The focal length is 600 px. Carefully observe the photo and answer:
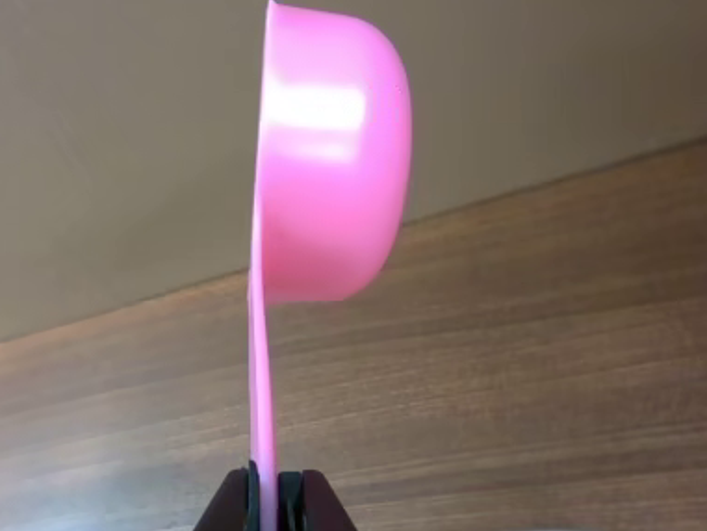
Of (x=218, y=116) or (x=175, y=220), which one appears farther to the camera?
(x=175, y=220)

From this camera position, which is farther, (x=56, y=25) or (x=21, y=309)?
(x=21, y=309)

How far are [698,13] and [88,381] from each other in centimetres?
57.5

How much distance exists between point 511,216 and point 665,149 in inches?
5.24

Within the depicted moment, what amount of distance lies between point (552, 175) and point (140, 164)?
0.345m

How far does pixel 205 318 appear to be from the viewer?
55.9 cm

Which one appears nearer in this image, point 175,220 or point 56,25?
point 56,25

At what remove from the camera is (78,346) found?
58.3 cm

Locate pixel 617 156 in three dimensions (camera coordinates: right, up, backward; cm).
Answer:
(21.7, 9.0, -53.2)

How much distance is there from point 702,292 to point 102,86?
442mm

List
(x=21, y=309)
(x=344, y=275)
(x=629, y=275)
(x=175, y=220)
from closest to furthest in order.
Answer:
(x=344, y=275)
(x=629, y=275)
(x=175, y=220)
(x=21, y=309)

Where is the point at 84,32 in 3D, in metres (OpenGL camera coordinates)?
(-0.171, 0.149, -0.366)

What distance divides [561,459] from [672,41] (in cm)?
29.8

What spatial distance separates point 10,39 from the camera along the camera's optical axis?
0.360m

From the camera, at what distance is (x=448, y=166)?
512 mm

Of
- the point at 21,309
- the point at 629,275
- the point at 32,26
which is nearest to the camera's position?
the point at 32,26

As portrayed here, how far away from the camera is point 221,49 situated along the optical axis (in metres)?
0.392

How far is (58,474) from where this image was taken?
1.658ft

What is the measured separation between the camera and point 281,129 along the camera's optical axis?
0.401 feet

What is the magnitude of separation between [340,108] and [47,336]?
1.931 ft

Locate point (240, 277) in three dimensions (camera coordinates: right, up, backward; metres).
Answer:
(-0.111, -0.012, -0.576)

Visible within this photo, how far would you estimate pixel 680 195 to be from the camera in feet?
1.648

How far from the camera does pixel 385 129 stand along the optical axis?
0.127m
